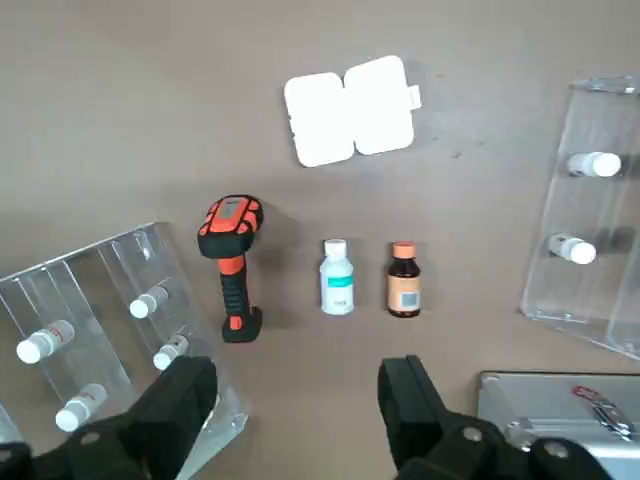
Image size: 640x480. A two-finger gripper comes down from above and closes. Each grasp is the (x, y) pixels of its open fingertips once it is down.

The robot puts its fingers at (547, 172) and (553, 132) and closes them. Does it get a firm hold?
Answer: No

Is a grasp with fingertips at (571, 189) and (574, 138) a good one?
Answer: No

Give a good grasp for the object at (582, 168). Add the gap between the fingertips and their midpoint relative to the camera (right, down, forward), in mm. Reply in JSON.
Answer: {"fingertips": [[588, 183], [597, 144]], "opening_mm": 48, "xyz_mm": [331, -98, 470]}

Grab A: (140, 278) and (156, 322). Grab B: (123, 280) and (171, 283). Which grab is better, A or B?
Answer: A

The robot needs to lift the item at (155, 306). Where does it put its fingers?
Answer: [[139, 288], [160, 314]]

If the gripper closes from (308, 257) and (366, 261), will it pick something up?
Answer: Yes

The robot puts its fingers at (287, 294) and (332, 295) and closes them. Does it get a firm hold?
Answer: No

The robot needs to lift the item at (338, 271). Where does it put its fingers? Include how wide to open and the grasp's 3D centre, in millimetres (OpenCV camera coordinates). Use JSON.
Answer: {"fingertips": [[314, 272], [360, 273]], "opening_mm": 65, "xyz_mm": [20, 41, 550]}

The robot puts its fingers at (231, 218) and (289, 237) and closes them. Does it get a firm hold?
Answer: No

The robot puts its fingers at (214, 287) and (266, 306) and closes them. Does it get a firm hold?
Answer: Yes

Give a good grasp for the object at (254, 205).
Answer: [[210, 268], [259, 267]]

